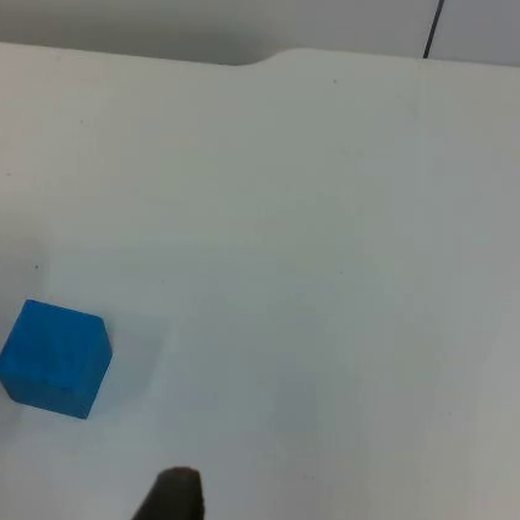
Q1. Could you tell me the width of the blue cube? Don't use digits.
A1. Six centimetres.

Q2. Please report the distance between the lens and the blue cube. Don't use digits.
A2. Forty-three centimetres.

